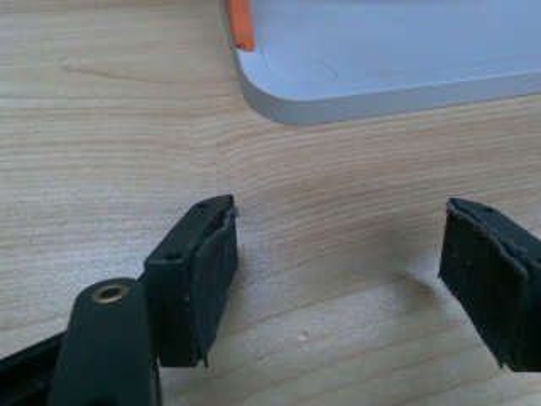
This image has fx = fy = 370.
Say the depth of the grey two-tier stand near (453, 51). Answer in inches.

The depth is 6.0 in.

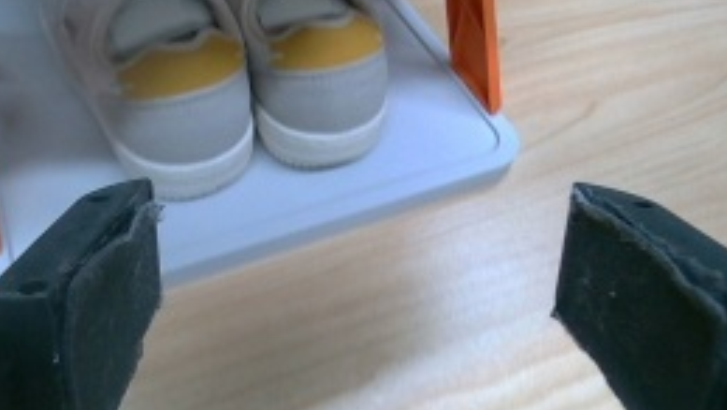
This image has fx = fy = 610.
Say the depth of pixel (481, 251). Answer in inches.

The depth is 10.8 in.

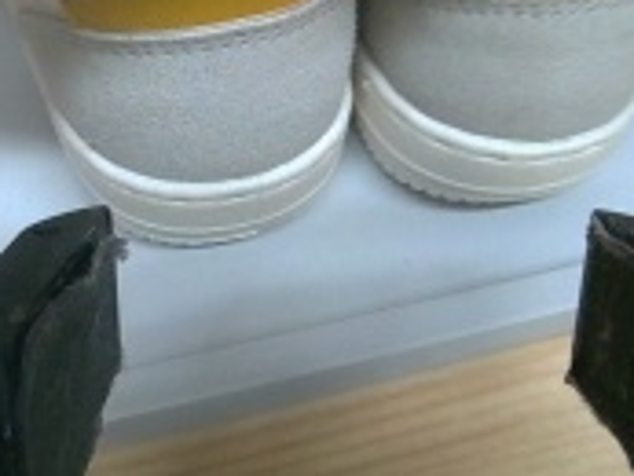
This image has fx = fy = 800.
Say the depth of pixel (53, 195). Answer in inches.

The depth is 6.4 in.

